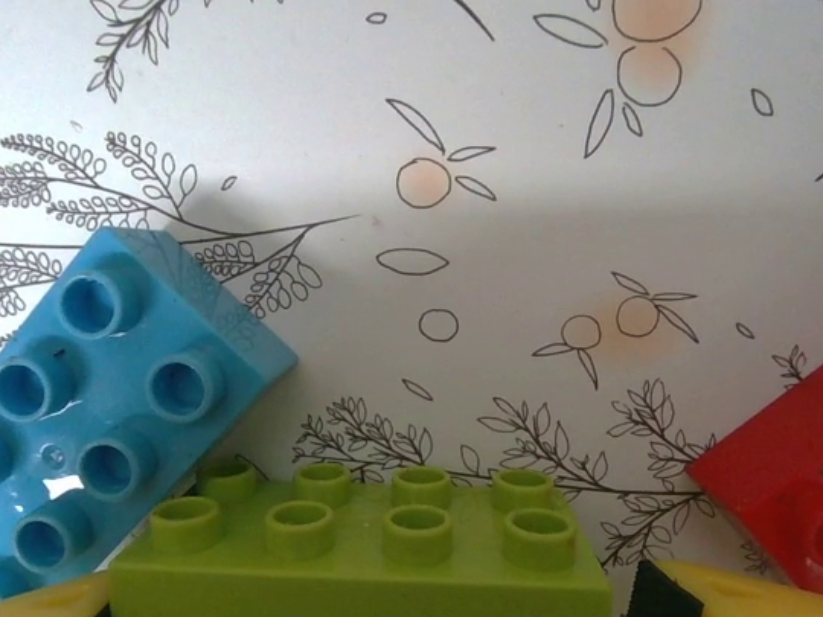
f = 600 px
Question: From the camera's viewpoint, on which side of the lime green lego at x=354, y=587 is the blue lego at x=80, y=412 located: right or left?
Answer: left

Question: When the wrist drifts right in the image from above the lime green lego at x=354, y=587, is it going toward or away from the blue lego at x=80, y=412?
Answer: away from

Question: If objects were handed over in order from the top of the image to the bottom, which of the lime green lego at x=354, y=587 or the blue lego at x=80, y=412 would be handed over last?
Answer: the lime green lego

